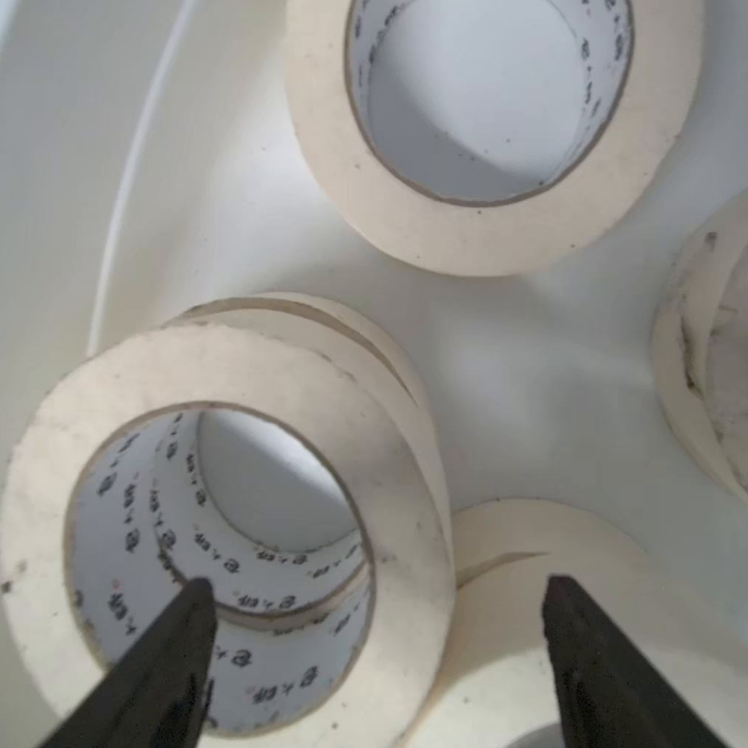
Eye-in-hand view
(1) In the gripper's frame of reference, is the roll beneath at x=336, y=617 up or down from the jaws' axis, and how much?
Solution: down 51 millimetres
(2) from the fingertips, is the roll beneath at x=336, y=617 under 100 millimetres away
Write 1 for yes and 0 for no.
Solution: 1
